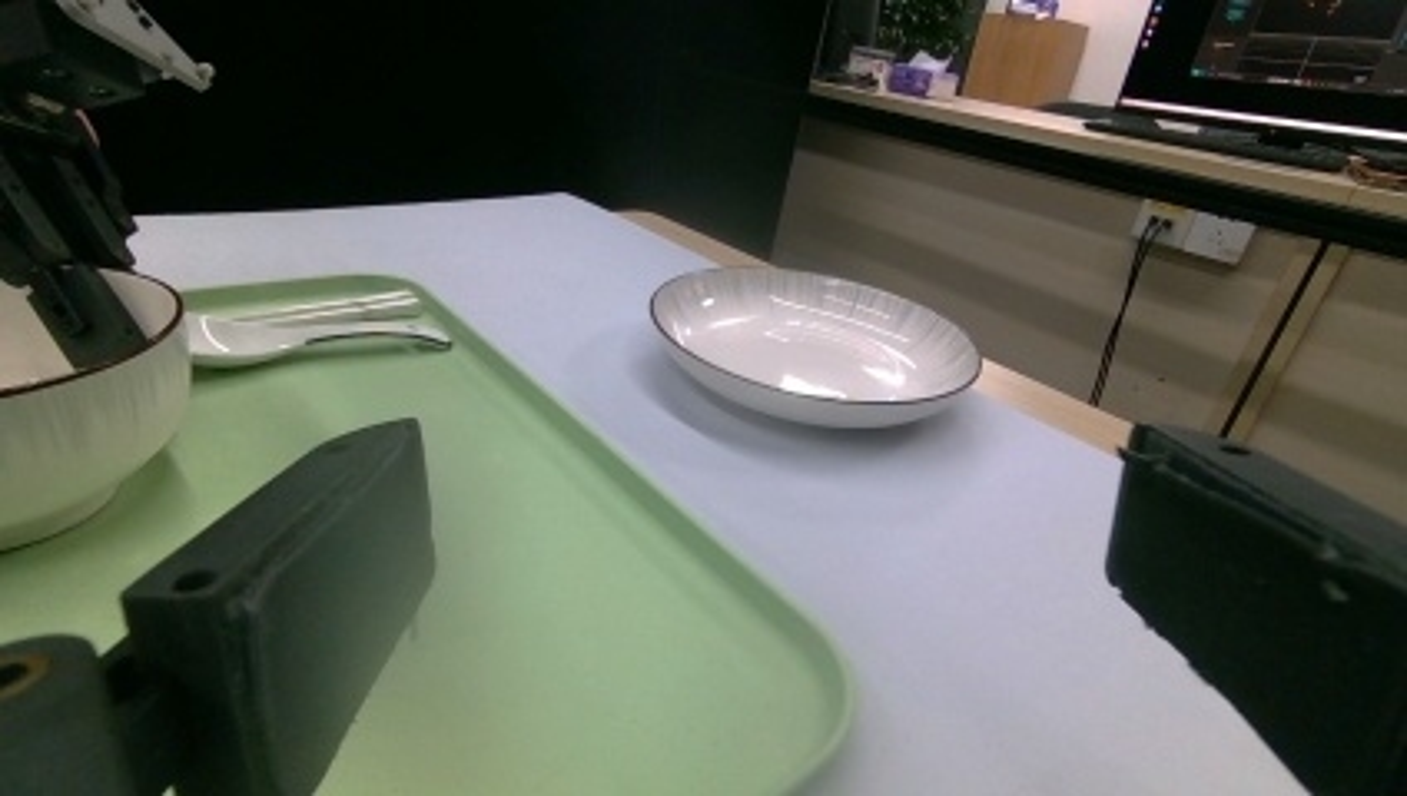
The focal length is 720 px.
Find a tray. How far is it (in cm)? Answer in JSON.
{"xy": [608, 668], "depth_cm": 21.0}
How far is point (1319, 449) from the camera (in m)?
1.205
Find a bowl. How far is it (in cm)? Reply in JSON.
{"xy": [91, 419], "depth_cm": 20.2}
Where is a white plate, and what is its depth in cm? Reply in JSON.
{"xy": [817, 349], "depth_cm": 43.7}
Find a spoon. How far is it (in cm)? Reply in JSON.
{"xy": [230, 343], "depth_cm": 34.4}
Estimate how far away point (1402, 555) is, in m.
0.060
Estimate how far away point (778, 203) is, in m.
1.370
